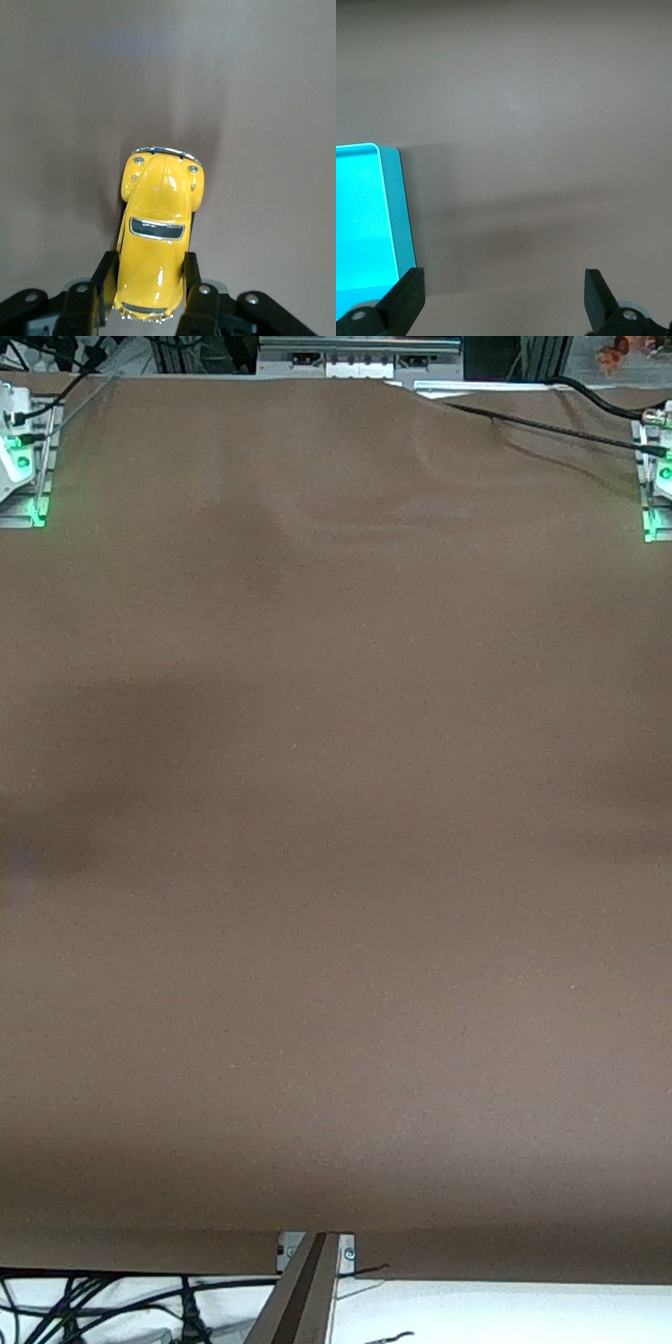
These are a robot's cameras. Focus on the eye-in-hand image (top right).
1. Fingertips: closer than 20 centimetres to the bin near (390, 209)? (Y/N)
N
